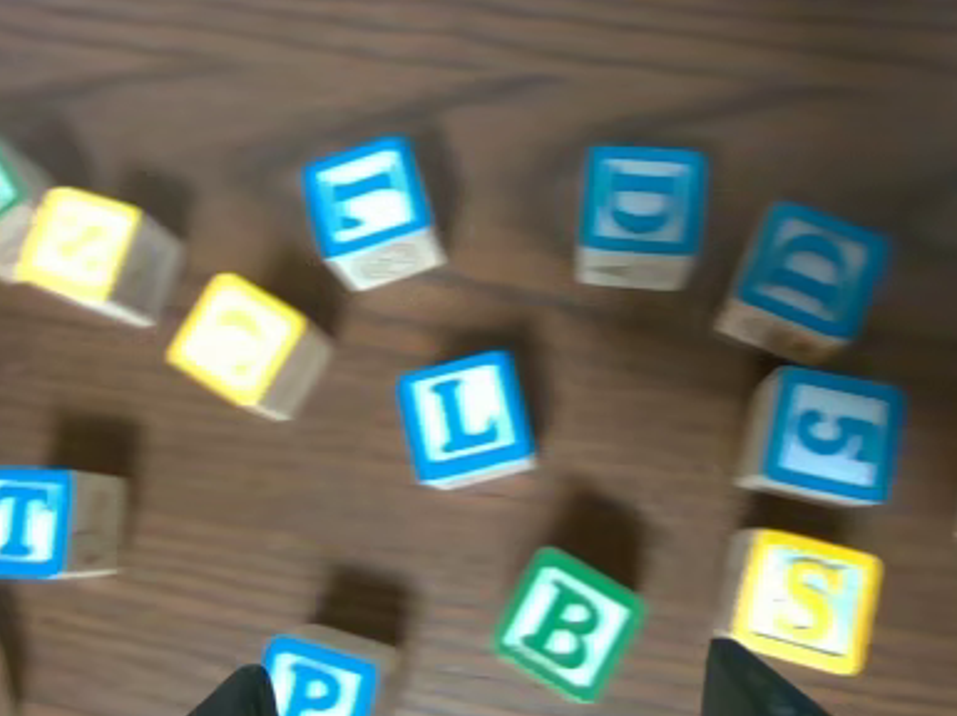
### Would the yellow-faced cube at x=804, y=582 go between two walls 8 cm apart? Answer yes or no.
yes

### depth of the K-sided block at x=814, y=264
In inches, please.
8.2 in

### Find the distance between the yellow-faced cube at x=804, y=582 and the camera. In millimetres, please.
197 mm

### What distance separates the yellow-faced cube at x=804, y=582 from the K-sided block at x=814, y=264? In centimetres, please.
8.1 cm

